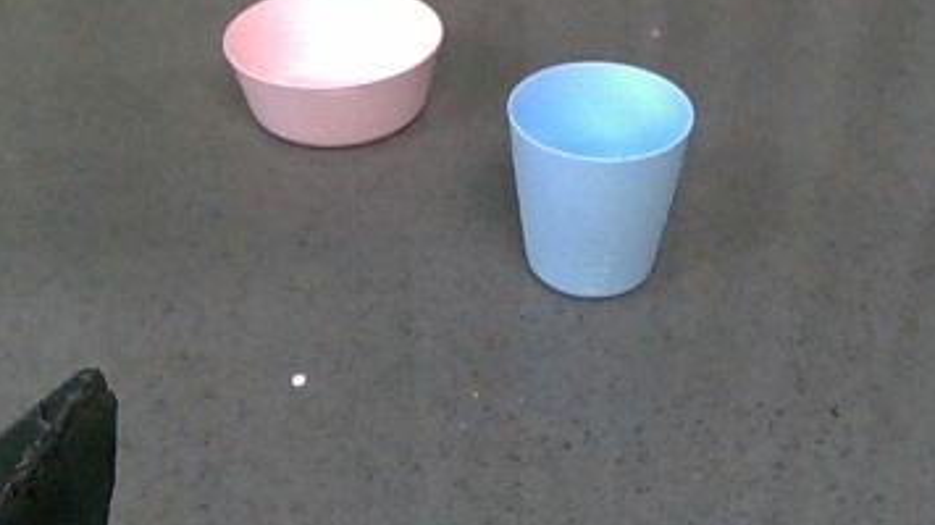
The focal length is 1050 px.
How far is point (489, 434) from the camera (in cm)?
39.5
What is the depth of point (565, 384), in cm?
41.6
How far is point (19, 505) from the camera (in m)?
0.08
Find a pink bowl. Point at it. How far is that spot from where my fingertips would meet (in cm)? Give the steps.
Where the fingertips would meet: pixel (539, 394), depth ≈ 10.0 cm
Pink bowl: pixel (332, 61), depth ≈ 62.9 cm
Ahead = object depth - fingertip depth = 62.9 - 10.0 = 52.9 cm
Right of the fingertips ≈ -8.3 cm
Down from the fingertips ≈ -8.1 cm
Straight-line distance = √(ahead² + right² + down²) = √(52.9² + (-8.3)² + (-8.1)²) = 54.2 cm
